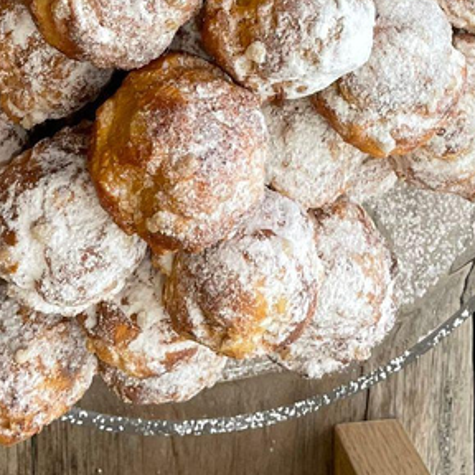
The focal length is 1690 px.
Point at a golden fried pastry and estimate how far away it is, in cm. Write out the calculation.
Pixel: (178, 154)
Opposite edges: (170, 248), (187, 55)
Span in the image = √((187 − 170)² + (248 − 55)²) = 194 px
Actual span ≈ 6.1 cm
Distance = focal length × actual span / span in the image = 1690 × 6.1 / 194 = 53.1 cm
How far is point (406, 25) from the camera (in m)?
0.551
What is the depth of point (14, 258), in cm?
54.7
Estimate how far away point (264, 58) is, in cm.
53.2
